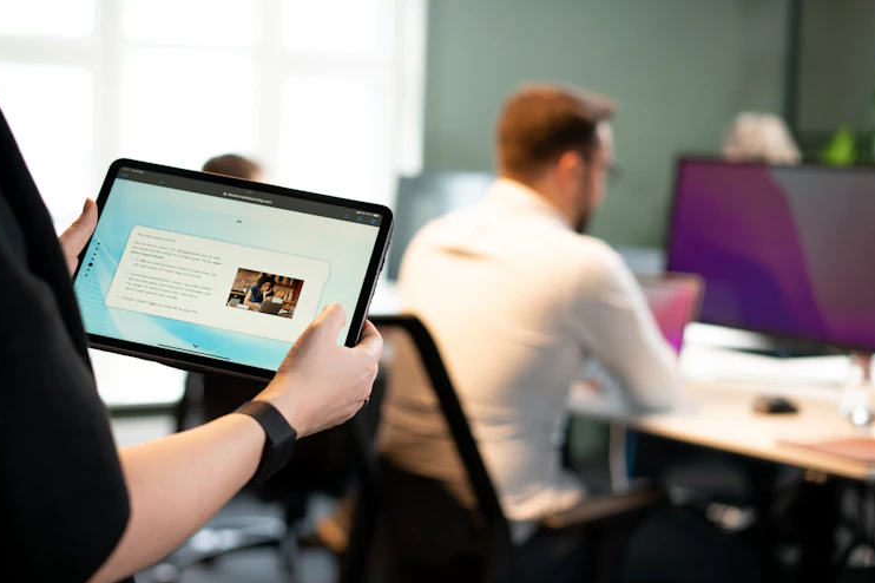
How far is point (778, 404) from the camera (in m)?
2.229
